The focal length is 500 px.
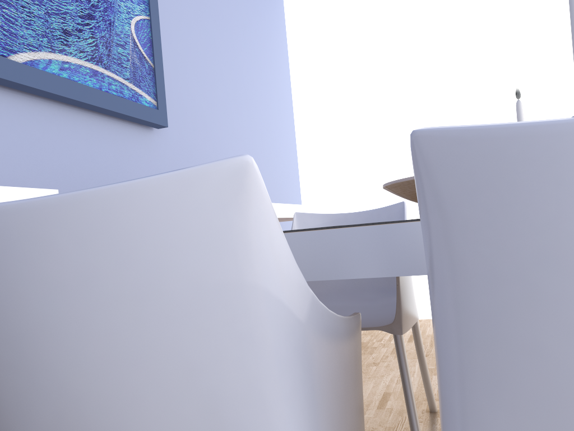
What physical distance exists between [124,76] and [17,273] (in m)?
1.52

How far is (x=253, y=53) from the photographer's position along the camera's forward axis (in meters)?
3.24

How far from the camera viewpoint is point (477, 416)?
15.7 inches

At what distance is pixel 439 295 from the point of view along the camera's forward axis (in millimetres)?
411

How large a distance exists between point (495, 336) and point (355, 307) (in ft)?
4.80

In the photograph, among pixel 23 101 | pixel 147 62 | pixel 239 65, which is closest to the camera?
pixel 23 101

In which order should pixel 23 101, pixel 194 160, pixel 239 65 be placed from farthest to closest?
pixel 239 65
pixel 194 160
pixel 23 101

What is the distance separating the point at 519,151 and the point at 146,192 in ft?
0.97

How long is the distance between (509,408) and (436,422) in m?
1.54

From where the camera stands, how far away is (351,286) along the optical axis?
6.20 ft

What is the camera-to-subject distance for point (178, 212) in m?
0.43

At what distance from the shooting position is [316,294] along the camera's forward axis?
1905 millimetres

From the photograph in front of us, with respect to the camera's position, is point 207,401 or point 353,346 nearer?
point 207,401

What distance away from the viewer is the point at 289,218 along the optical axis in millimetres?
2373

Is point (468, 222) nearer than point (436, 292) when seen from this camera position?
Yes

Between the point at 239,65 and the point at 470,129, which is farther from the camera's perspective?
the point at 239,65

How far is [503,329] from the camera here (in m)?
0.37

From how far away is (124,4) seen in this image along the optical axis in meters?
1.87

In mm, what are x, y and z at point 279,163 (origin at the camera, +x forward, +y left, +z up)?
(3501, 53, 369)

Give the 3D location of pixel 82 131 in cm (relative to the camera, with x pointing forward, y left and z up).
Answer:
(169, 70, 29)

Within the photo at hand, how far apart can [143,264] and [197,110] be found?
2.13 m

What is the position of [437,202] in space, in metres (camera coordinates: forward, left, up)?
(0.39, -0.12, 0.01)

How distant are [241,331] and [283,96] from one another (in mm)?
3426
